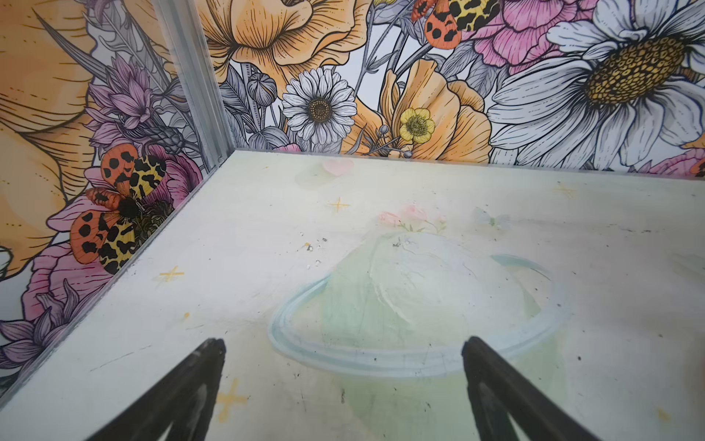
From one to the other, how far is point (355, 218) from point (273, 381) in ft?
0.599

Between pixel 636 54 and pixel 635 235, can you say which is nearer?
pixel 635 235

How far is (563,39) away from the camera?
332 millimetres

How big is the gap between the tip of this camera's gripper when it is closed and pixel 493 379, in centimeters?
5.1

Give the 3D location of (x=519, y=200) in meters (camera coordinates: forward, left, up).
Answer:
(0.339, -0.241, 0.015)

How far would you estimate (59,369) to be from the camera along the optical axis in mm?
185

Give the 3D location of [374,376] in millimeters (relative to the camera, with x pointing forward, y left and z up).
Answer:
(183, -23, -113)

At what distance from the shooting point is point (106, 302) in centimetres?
22.4

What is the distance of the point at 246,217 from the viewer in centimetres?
31.1

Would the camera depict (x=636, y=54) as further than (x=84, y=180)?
Yes

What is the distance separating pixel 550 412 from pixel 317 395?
15.2 centimetres

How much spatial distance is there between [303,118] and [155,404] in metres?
0.427

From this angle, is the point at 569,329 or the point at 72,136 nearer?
the point at 569,329

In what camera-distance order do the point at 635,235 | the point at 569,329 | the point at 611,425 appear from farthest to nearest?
the point at 635,235
the point at 569,329
the point at 611,425

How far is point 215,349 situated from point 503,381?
0.310ft

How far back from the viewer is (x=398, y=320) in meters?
0.215

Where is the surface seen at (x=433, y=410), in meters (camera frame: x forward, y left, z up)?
(0.169, -0.061, -0.126)

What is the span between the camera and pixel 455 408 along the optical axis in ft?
0.555

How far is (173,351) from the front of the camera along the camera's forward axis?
0.640ft

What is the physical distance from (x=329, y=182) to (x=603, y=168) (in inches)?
18.83

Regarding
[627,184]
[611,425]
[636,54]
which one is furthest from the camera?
[627,184]

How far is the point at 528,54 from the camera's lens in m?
0.346

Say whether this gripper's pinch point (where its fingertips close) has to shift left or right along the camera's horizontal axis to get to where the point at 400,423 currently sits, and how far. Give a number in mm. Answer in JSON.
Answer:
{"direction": "right", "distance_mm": 38}

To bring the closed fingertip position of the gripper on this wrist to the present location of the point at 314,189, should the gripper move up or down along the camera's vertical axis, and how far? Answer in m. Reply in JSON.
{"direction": "up", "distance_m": 0.082}

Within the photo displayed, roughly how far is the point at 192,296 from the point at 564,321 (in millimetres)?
333

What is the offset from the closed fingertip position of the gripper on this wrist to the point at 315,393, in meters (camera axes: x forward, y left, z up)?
(0.081, 0.019, -0.069)

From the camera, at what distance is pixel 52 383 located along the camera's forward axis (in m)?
0.179
